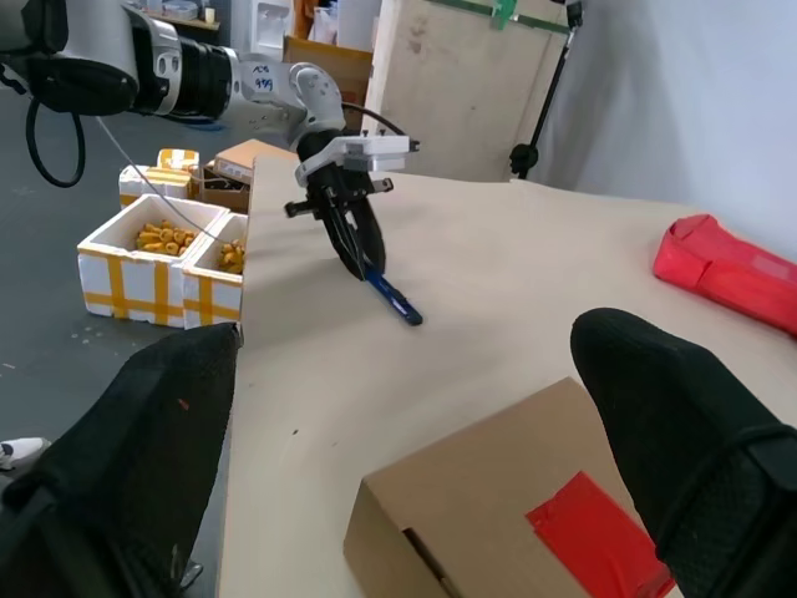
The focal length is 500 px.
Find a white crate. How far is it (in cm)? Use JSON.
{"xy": [128, 283], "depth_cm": 128.3}
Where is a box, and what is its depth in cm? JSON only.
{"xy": [438, 526], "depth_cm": 18.6}
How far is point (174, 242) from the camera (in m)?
1.38
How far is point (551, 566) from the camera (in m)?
0.18
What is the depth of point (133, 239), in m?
1.40
